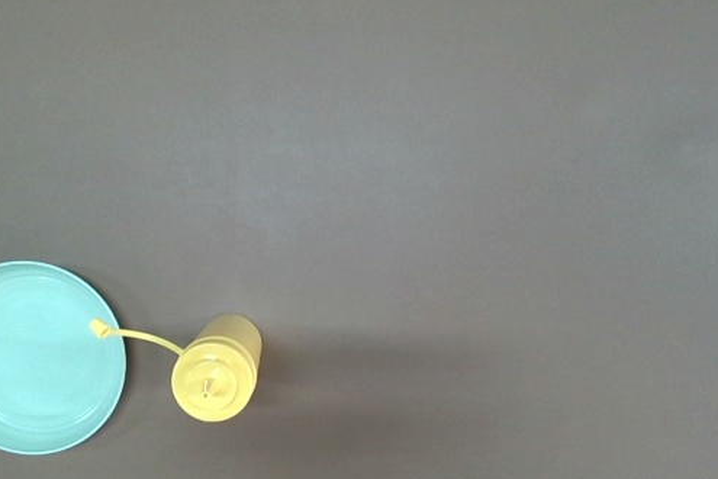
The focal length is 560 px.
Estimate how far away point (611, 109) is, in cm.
55.6
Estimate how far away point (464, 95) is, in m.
0.556
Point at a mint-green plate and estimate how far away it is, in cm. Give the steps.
Position in the image: (23, 372)
Endpoints: (28, 261), (28, 453)
Size in the image = 453 - 261 = 192 px
Physical size ≈ 19.7 cm
Distance = focal length × physical size / size in the image = 560 × 19.7 / 192 = 57.5 cm
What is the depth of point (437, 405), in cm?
58.7
